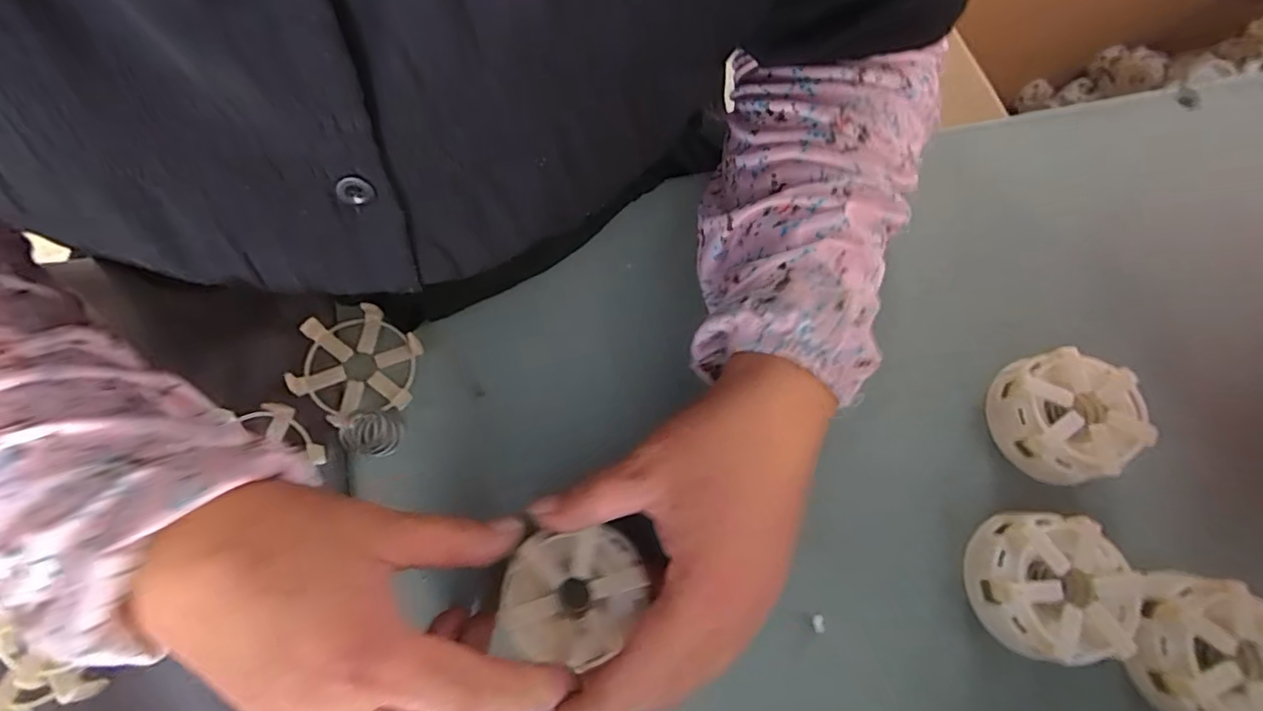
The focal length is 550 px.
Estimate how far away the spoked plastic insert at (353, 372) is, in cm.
29.3
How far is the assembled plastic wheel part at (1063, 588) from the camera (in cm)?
26.6
